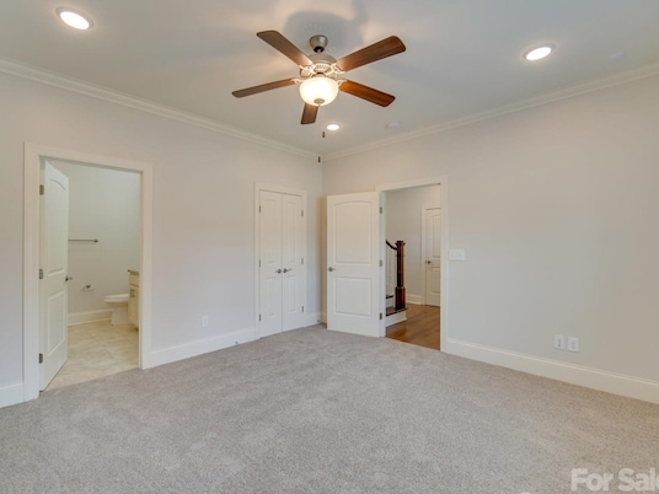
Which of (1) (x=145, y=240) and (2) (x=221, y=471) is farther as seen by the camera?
(1) (x=145, y=240)

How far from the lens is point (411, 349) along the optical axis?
13.0 feet

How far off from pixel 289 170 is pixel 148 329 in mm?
2857

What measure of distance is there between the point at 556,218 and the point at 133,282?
209 inches

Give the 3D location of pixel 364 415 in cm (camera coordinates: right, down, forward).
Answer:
(25, 127, 240)

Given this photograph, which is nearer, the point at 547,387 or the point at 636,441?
the point at 636,441

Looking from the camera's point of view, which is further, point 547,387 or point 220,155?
point 220,155

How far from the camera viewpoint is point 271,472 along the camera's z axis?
176 cm

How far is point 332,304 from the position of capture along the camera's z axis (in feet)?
15.8

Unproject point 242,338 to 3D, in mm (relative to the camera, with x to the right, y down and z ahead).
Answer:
(-1144, 1188, 4004)

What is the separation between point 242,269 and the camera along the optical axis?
405 centimetres

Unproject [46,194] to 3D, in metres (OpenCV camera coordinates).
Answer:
(-2.54, -0.46, 2.61)

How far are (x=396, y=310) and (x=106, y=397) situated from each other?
4174mm

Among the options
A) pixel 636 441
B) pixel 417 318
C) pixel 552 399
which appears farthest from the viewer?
pixel 417 318

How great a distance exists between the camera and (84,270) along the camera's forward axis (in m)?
5.09

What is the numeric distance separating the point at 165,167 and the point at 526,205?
382 centimetres

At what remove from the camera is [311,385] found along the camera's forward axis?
2878 mm

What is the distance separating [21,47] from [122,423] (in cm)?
284

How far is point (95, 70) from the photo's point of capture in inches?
96.7

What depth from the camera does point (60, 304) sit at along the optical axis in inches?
121

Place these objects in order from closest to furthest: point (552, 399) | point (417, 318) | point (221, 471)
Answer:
point (221, 471), point (552, 399), point (417, 318)

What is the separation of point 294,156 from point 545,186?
10.3 ft

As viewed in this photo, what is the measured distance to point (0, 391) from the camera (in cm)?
228
